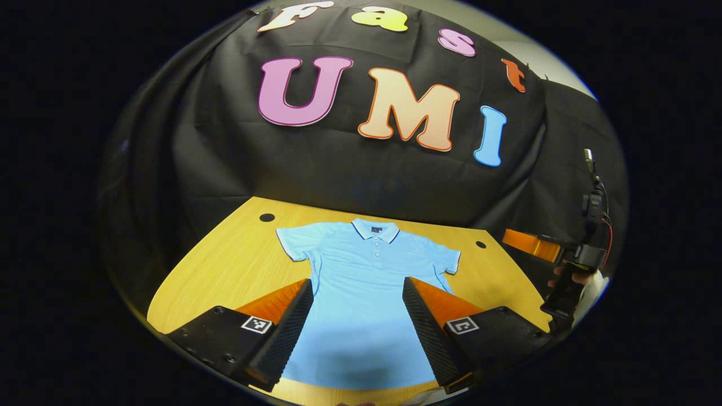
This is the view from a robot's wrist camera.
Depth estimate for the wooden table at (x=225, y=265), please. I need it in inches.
approximately 12.2 in
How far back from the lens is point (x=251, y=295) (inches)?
approximately 10.6 in
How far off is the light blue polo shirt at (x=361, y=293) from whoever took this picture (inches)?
approximately 13.2 in
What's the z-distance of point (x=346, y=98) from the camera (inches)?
approximately 18.1 in
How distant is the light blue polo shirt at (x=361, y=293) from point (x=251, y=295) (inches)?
approximately 8.9 in
